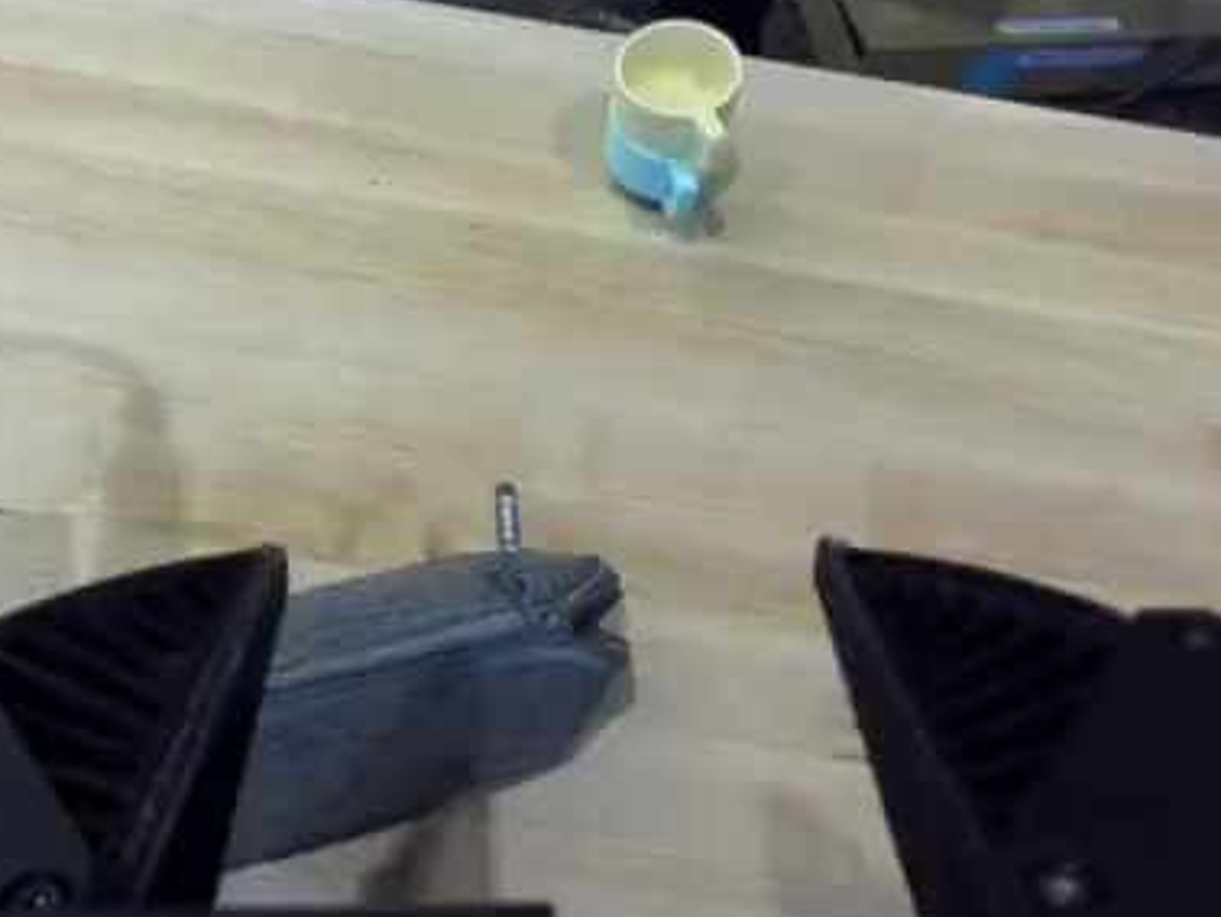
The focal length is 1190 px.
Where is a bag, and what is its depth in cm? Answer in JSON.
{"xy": [425, 698], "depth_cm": 37.5}
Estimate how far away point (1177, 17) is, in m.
1.760
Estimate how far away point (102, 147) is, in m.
0.561
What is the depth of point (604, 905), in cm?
43.0
